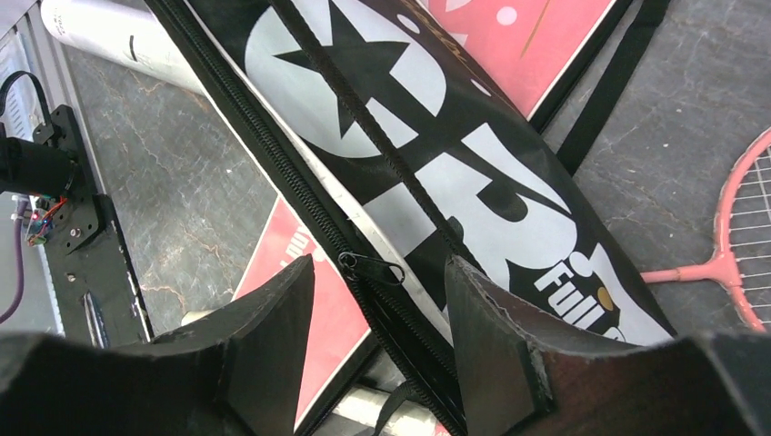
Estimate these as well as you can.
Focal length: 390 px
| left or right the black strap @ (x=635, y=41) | right |
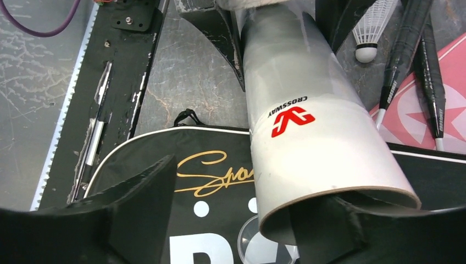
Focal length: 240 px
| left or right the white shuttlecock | right |
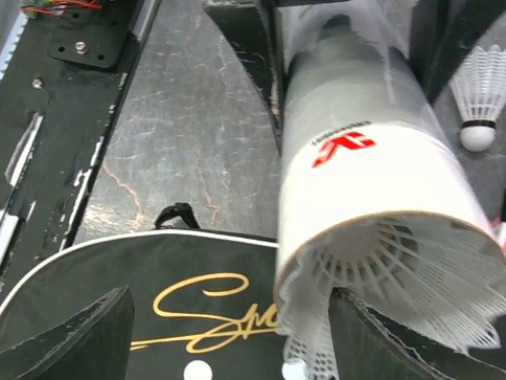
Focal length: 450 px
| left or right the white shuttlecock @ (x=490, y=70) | right |
